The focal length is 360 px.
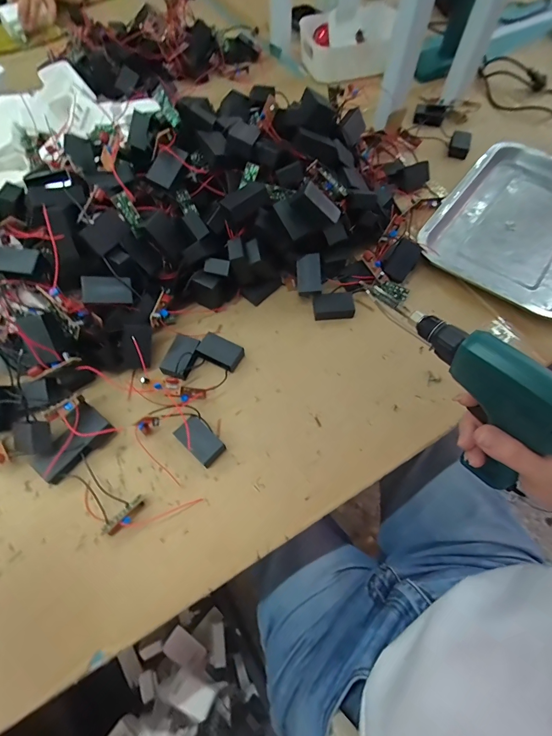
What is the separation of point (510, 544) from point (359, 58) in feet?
2.764

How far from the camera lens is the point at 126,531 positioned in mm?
331

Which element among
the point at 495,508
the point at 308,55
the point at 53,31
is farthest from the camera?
the point at 53,31

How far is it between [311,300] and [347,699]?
430 millimetres

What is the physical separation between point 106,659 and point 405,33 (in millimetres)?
768

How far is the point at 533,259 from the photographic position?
47.7 cm

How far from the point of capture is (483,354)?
0.793 feet

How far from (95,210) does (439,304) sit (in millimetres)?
428

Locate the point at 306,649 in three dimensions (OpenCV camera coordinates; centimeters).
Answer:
(3.5, 32.2, 40.7)

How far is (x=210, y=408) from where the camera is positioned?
0.391 m

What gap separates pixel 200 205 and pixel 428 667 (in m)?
0.479

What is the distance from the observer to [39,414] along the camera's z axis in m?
0.343

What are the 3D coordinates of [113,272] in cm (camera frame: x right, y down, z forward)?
(-17.1, -10.0, 37.6)

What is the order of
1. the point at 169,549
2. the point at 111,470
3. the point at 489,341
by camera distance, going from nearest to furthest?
the point at 489,341, the point at 169,549, the point at 111,470

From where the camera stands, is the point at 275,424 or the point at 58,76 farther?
the point at 58,76

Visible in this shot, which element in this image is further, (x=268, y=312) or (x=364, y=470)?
(x=268, y=312)

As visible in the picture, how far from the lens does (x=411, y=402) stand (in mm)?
392

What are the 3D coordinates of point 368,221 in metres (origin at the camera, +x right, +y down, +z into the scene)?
(0.117, -0.186, 0.451)

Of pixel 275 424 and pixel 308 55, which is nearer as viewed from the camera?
pixel 275 424

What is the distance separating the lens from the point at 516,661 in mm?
215

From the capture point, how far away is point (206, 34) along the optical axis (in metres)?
0.680

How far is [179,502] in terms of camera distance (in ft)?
1.129

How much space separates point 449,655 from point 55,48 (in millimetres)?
1077
